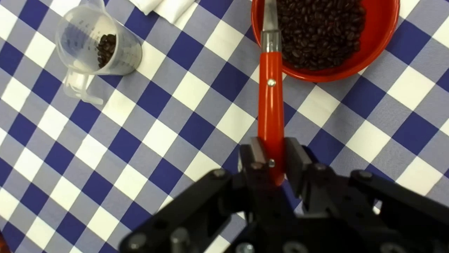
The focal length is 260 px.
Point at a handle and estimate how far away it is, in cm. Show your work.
Pixel: (270, 131)
Edges: (258, 119), (283, 118)
Apparent span = √((283 − 258)² + (119 − 118)²) = 25 px
Real span ≈ 1.6 cm
Depth = focal length × real span ÷ apparent span = 260 × 1.6 ÷ 25 = 16.6 cm
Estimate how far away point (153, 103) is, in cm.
39.2
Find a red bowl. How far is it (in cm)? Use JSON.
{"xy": [382, 10], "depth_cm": 30.6}
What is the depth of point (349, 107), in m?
0.35
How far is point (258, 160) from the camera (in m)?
0.14
